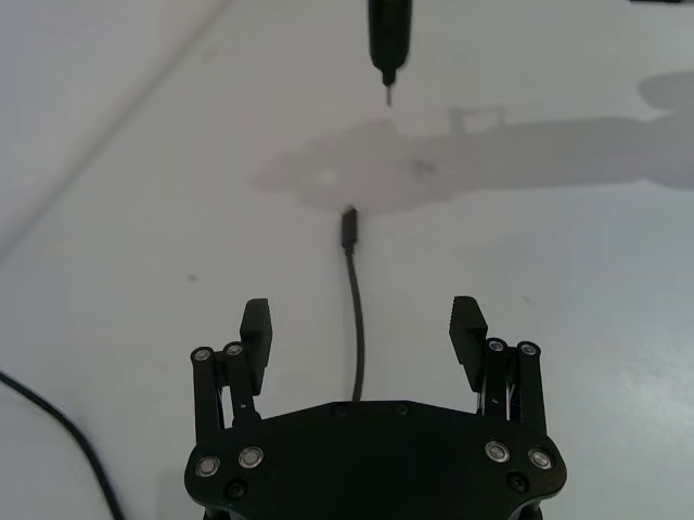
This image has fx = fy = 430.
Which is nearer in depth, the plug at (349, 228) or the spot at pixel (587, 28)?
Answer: The plug at (349, 228), I think.
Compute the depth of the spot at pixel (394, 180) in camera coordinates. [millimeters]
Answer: Close to 328 mm.
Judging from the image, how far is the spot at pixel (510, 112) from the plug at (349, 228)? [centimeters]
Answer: They're about 16.6 cm apart.
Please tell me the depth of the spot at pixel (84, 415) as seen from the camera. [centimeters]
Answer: Around 28.0 cm.
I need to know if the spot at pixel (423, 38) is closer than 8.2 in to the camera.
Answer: no
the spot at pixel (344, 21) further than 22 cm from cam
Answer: yes
